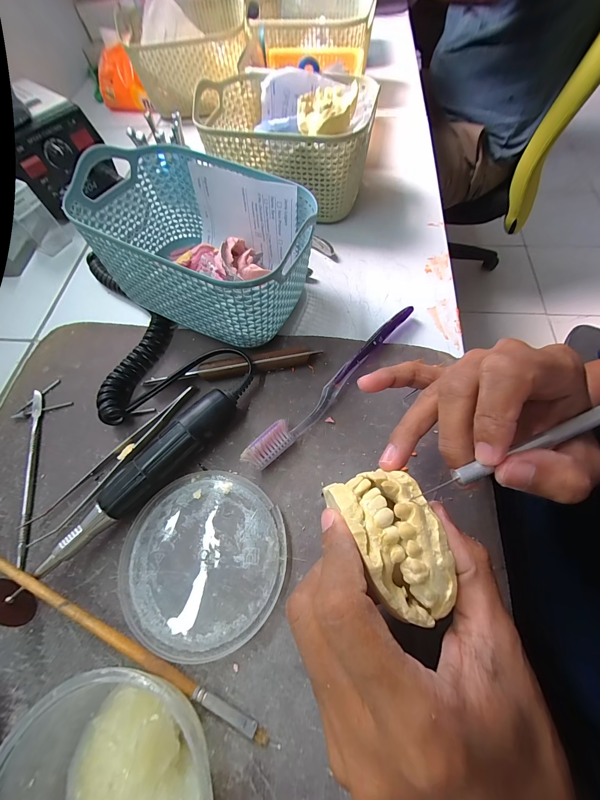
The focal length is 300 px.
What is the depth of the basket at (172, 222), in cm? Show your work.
Edge pixels: (63, 199), (305, 281)
Real size across the line of sight ≈ 21.5 cm
Size in pixels = √((305 − 63)² + (281 − 199)²) = 256 px
Depth = focal length × real size ÷ size in pixels = 300 × 21.5 ÷ 256 = 25.2 cm
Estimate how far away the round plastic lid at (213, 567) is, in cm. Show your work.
Edge pixels: (199, 471), (199, 665)
Real size across the line of sight ≈ 12.6 cm
Size in pixels = 665 − 471 = 194 px
Depth = focal length × real size ÷ size in pixels = 300 × 12.6 ÷ 194 = 19.5 cm
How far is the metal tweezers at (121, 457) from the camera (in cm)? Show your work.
Edge pixels: (40, 521), (195, 386)
Real size across the line of sight ≈ 15.4 cm
Size in pixels = √((195 − 40)² + (521 − 386)²) = 206 px
Depth = focal length × real size ÷ size in pixels = 300 × 15.4 ÷ 206 = 22.4 cm
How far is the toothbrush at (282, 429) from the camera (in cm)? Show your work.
Edge pixels: (242, 462), (413, 310)
Real size across the line of sight ≈ 18.0 cm
Size in pixels = √((413 − 242)² + (462 − 310)²) = 229 px
Depth = focal length × real size ÷ size in pixels = 300 × 18.0 ÷ 229 = 23.6 cm
